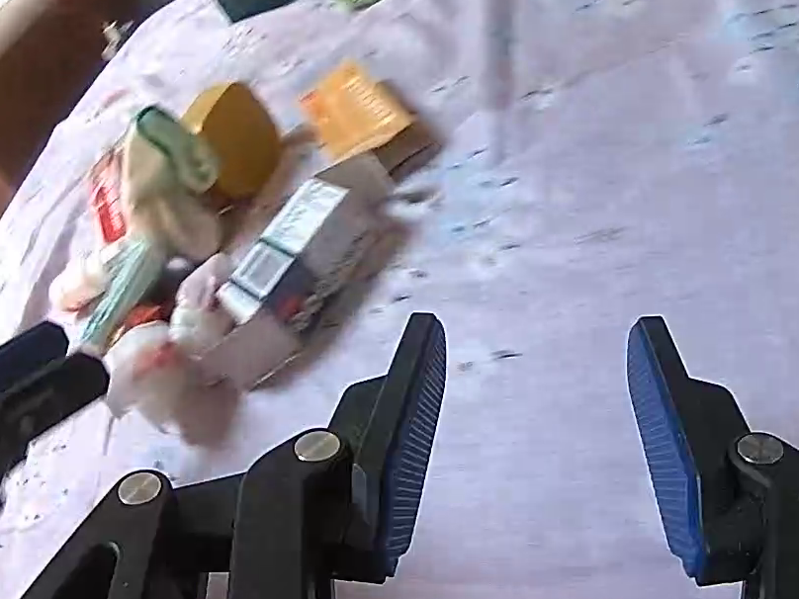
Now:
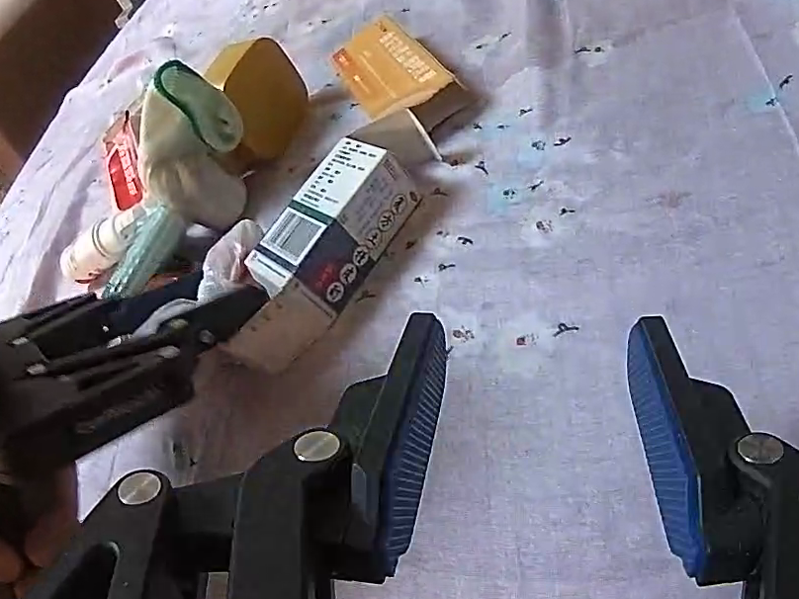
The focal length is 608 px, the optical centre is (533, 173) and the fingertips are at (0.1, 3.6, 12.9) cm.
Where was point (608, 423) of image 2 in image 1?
[543, 443]
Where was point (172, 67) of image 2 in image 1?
[152, 112]
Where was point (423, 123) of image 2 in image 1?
[384, 163]
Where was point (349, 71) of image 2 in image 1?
[317, 114]
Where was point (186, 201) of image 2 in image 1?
[167, 235]
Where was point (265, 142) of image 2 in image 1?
[238, 182]
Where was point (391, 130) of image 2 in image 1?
[353, 171]
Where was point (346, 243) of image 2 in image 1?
[309, 276]
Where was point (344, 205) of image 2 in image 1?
[307, 241]
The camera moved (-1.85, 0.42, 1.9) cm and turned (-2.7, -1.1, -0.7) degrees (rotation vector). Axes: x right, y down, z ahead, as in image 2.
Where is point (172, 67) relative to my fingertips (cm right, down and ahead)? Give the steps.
In image 1: (152, 112)
Lens distortion: too large to triangulate
Depth by eye ≈ 27.3 cm
Right of the camera ≈ -18.8 cm
Down from the camera ≈ -5.5 cm
Offset = (right, down, depth) − fingertips = (-18.8, -5.5, 27.3) − (0.1, 3.6, 12.9) = (-18.9, -9.1, 14.4) cm
Is that point where the fingertips would close? no
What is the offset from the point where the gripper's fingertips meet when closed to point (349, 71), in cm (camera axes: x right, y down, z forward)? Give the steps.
In image 1: (317, 114)
Lens distortion: too large to triangulate
Depth by eye ≈ 33.6 cm
Right of the camera ≈ -10.6 cm
Down from the camera ≈ -5.9 cm
Offset = (right, down, depth) − fingertips = (-10.6, -5.9, 33.6) − (0.1, 3.6, 12.9) = (-10.7, -9.5, 20.7) cm
Is that point where the fingertips would close? no
